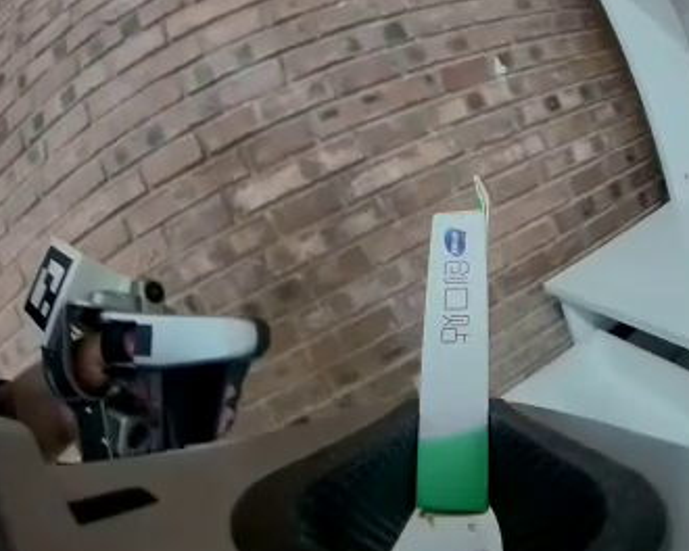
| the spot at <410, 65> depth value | 48.3 cm |
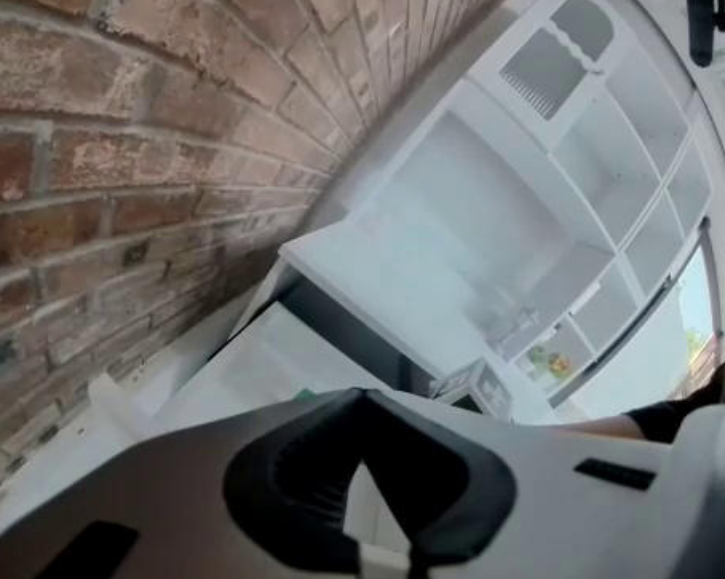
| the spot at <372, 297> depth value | 37.9 cm |
